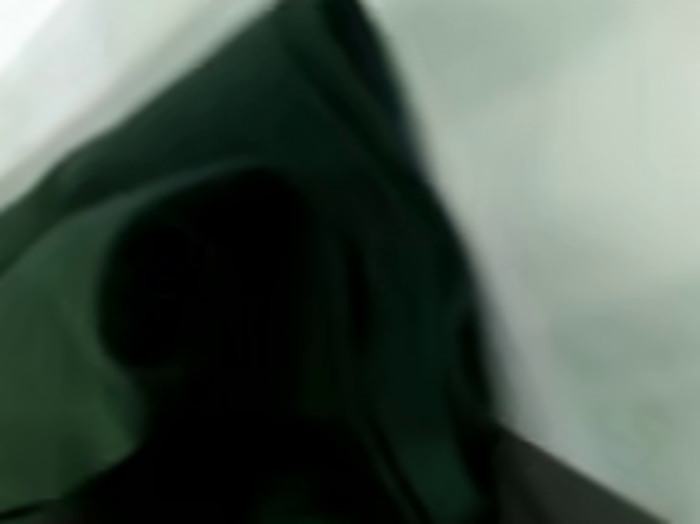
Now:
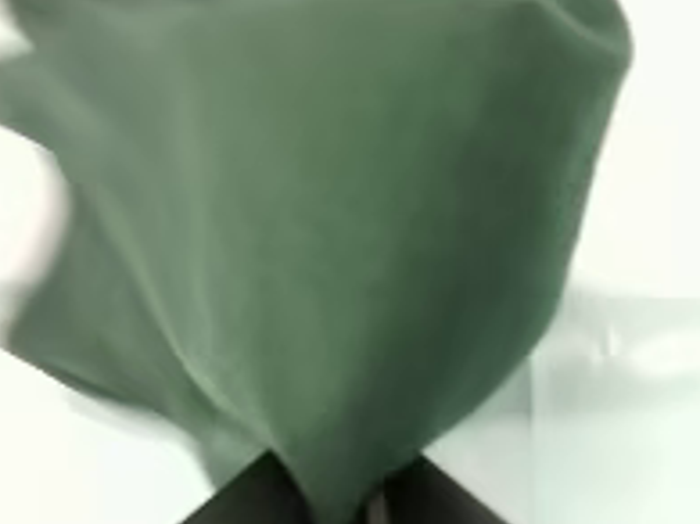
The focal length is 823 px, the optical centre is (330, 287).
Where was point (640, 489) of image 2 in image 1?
out of view
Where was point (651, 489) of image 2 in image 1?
out of view
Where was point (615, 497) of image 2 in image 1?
out of view
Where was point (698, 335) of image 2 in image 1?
out of view
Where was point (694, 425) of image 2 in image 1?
out of view
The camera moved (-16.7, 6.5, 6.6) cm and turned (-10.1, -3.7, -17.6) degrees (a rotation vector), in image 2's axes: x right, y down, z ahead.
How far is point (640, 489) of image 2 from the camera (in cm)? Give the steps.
Match in image 1: out of view, so can't triangulate
Estimated depth ~ 23.4 cm
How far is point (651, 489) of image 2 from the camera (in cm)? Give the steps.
Match in image 1: out of view, so can't triangulate
Estimated depth ~ 23.2 cm
